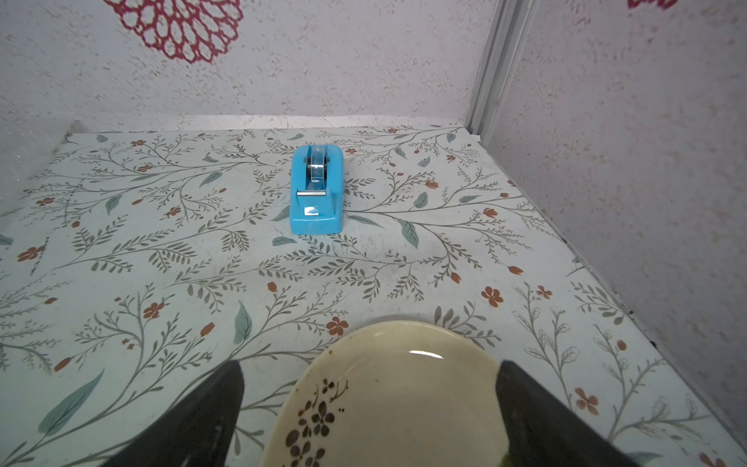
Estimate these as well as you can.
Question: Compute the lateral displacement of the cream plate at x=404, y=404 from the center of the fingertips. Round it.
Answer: 2cm right

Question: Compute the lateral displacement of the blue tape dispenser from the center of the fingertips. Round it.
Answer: 5cm left

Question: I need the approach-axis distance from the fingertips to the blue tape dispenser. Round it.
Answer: 16cm

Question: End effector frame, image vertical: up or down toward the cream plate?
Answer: Down

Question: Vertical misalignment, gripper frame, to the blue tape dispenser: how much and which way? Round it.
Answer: 1cm up

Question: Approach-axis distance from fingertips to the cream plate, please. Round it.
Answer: 4cm

